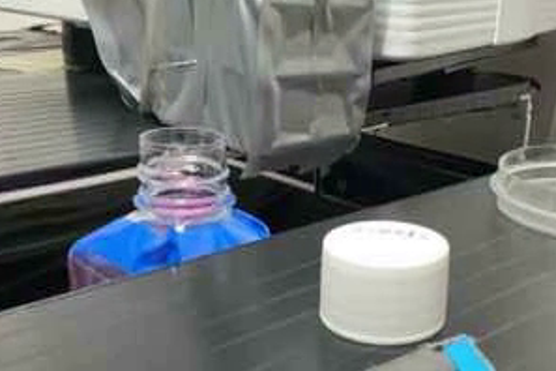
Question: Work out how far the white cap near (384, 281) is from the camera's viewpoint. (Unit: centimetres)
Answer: Around 23.4 centimetres.

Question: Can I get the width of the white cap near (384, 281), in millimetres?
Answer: Close to 39 millimetres.

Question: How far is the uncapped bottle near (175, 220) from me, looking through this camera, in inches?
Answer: I'd estimate 12.4 inches.

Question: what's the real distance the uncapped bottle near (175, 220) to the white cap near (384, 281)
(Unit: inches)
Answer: Roughly 4.6 inches.

